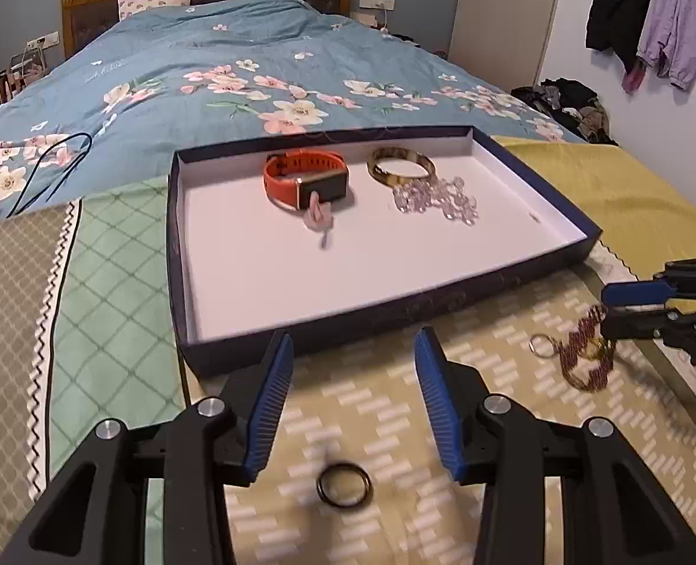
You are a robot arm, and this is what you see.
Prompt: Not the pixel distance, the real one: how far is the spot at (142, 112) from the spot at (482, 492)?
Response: ~644 millimetres

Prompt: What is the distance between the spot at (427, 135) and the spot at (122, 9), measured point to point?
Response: ~2042 millimetres

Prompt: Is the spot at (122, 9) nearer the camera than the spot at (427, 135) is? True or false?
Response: False

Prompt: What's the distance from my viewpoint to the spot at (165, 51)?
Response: ~772 millimetres

